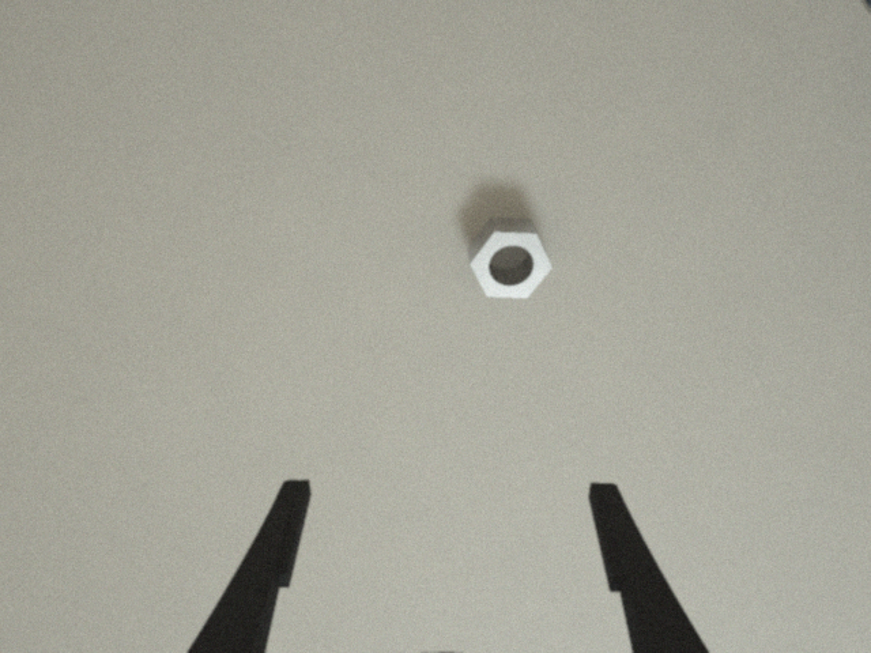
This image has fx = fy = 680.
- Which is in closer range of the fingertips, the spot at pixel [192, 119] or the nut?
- the nut
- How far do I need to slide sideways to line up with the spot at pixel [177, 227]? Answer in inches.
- 4.8 inches to the left
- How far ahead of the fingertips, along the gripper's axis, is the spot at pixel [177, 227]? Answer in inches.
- 6.4 inches
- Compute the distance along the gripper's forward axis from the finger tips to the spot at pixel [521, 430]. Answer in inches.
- 6.7 inches
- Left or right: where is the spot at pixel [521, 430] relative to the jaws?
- right
